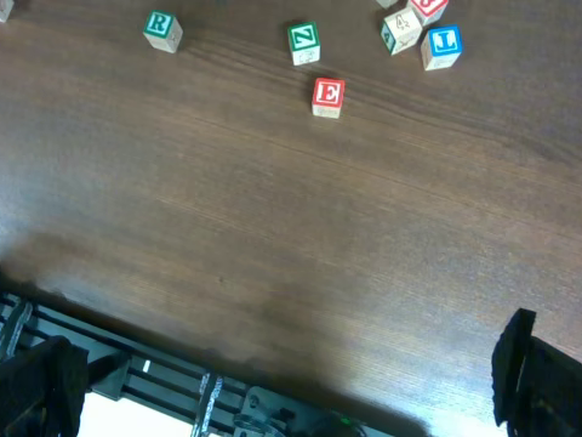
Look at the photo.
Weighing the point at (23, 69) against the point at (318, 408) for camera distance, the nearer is the point at (318, 408).
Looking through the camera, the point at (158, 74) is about 0.463 m away.
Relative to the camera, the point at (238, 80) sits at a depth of 0.456 m.
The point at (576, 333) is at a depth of 0.408 m.
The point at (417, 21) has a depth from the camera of 0.423 m.
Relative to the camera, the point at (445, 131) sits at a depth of 0.437 m.
